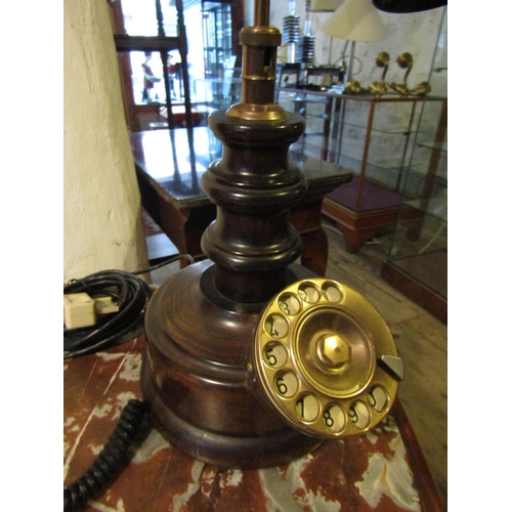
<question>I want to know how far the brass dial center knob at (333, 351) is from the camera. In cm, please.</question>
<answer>28.0</answer>
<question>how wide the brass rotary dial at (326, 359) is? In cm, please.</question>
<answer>7.4</answer>
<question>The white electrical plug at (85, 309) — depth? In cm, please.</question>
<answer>39.9</answer>
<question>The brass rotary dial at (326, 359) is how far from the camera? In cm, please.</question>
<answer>28.2</answer>
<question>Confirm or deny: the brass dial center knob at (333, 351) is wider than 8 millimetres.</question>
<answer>yep</answer>
